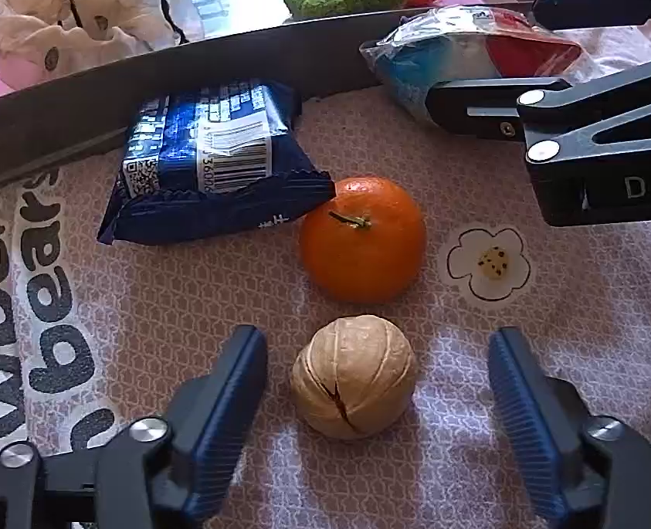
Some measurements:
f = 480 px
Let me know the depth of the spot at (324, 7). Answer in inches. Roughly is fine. It's about 7 in away.
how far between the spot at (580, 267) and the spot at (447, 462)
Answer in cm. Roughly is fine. The distance is about 9 cm.
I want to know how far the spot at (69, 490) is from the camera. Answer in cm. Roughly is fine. I'd estimate 7 cm.
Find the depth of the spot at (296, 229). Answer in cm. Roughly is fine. Estimated at 15 cm.
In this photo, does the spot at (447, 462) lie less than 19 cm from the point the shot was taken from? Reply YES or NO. YES.
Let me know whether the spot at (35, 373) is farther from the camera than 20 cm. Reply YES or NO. NO.
